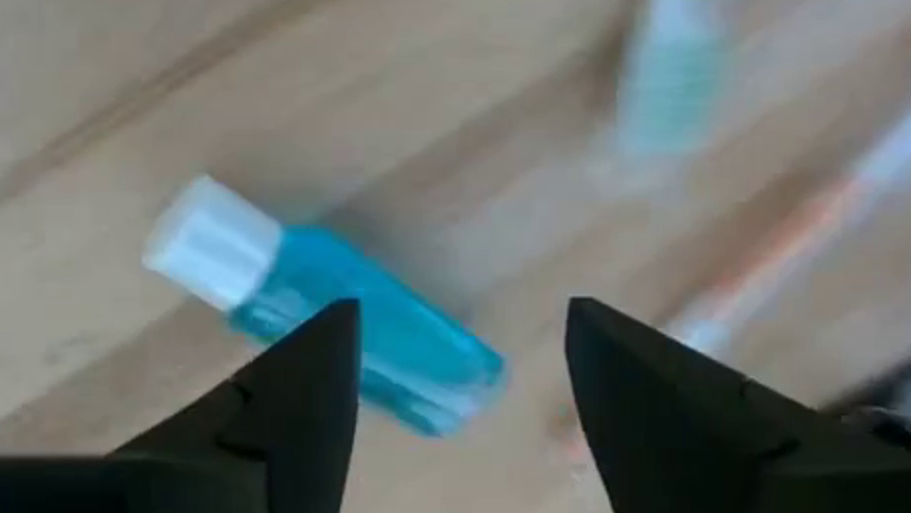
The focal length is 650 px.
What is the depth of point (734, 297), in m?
0.195
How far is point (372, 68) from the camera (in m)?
0.136
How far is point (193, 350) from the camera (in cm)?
15.6
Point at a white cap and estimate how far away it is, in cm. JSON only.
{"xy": [217, 237], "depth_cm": 13.1}
